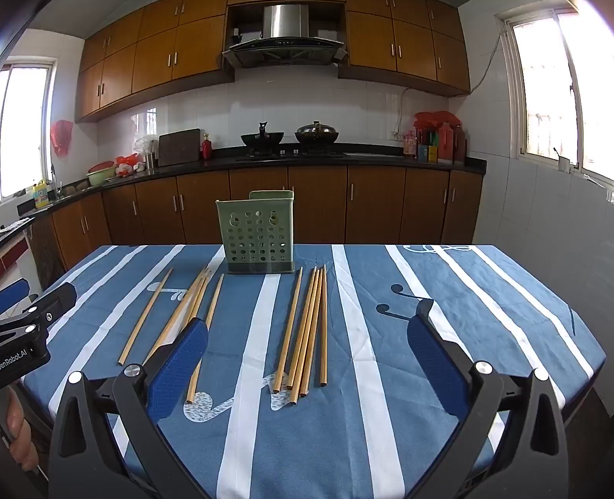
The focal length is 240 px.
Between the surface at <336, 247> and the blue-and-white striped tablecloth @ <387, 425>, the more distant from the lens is the surface at <336, 247>.
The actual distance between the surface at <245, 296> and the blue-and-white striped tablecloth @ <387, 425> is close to 29 cm.
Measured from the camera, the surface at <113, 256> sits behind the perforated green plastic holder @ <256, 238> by 9 cm.
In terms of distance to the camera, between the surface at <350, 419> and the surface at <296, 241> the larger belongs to the surface at <296, 241>.
